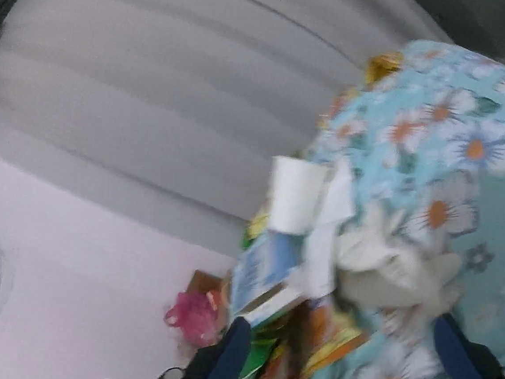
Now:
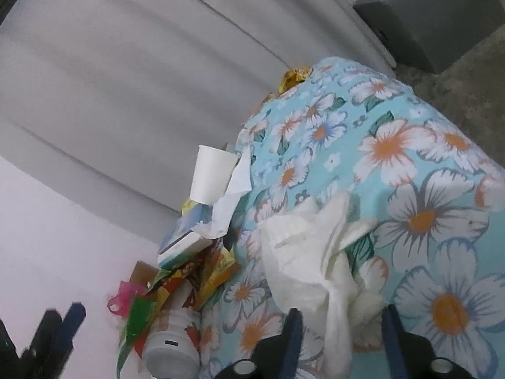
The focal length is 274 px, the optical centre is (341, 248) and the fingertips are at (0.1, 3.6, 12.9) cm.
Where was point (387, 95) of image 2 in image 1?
out of view
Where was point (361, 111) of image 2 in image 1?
out of view
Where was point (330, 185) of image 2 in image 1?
out of view
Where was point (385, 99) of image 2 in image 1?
out of view
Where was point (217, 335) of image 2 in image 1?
out of view
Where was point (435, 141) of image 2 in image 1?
out of view
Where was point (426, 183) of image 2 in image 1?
out of view
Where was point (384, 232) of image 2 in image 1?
out of view
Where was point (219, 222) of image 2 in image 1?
[319, 267]
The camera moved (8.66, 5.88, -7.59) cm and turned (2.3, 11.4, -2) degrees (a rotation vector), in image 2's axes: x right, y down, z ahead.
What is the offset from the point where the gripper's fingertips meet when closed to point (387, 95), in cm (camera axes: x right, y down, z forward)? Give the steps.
Match in image 1: out of view, so can't triangulate
Estimated depth ≈ 23.4 cm
Right of the camera ≈ 4.5 cm
Down from the camera ≈ -15.0 cm
From the fingertips = (right, down, depth) - fingertips = (4.5, -15.0, 23.4) - (0.1, 3.6, 12.9) = (4.4, -18.6, 10.5) cm
Between the fingers? no
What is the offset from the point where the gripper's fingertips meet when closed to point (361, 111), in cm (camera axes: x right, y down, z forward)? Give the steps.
Match in image 1: out of view, so can't triangulate
Estimated depth ≈ 24.0 cm
Right of the camera ≈ 1.9 cm
Down from the camera ≈ -13.2 cm
From the fingertips = (right, down, depth) - fingertips = (1.9, -13.2, 24.0) - (0.1, 3.6, 12.9) = (1.8, -16.8, 11.1) cm
Between the fingers? no
